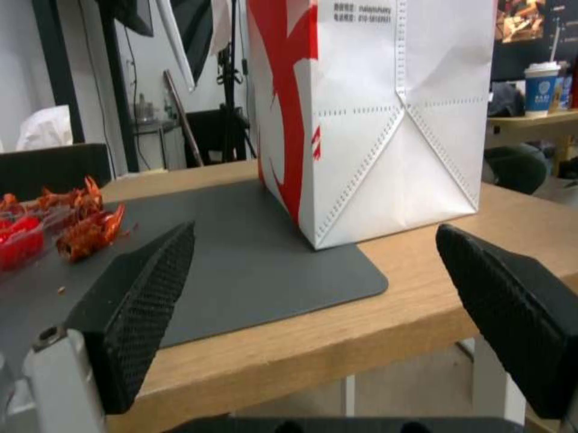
I need the actual distance from the spot at pixel x=469, y=213 to the spot at pixel x=277, y=358, not the on-screen one.
A. 5.5 inches
B. 10.2 inches
B.

How far is the spot at pixel x=469, y=213 from me, looking through this camera?
A. 7.4 inches
B. 12.5 inches
B.

In three-dimensional space, how far apart are the spot at pixel x=397, y=315 and the spot at pixel x=117, y=269?
A. 2.9 inches
B. 1.4 inches
C. 6.2 inches
C.

Next, the distance between the spot at pixel x=148, y=278 and the spot at pixel x=345, y=239.
A. 8.5 inches
B. 4.1 inches
C. 37.0 inches
D. 17.7 inches
A.

which one closer to camera, the spot at pixel x=277, y=358 or the spot at pixel x=148, y=278?
A. the spot at pixel x=148, y=278
B. the spot at pixel x=277, y=358
A.

the depth at the spot at pixel x=397, y=315?
A. 4.0 inches
B. 7.3 inches
B.

Tell me how far into the scene the spot at pixel x=351, y=117 sits, measured from the camera.
A. 19.7 inches
B. 10.2 inches
B.

